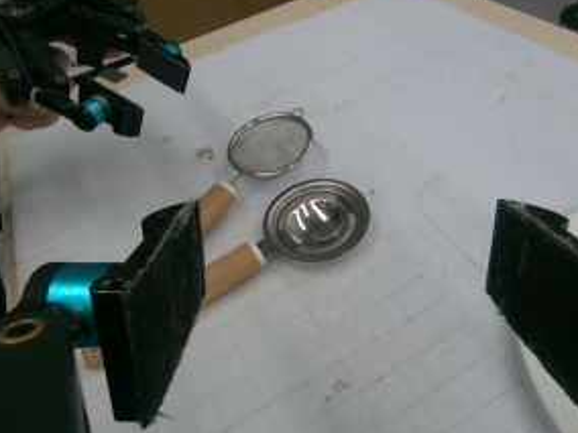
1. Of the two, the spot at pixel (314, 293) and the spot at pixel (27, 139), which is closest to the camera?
the spot at pixel (314, 293)
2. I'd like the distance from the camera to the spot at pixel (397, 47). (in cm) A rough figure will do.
46 cm
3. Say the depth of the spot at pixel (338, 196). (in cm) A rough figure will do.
31 cm
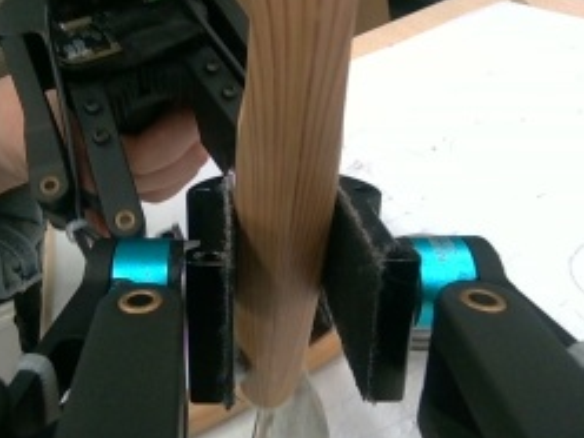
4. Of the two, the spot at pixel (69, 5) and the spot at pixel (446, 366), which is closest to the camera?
the spot at pixel (446, 366)
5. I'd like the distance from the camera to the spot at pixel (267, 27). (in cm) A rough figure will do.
7 cm
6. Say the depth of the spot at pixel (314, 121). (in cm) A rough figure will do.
8 cm
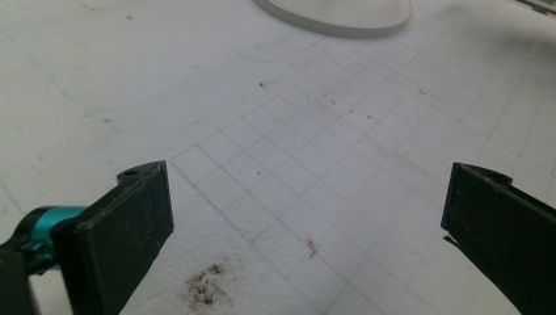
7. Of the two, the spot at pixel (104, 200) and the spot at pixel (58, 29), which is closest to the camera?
the spot at pixel (104, 200)
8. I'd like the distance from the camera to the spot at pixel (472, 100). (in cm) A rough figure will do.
26 cm
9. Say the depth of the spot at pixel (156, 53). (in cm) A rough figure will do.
24 cm
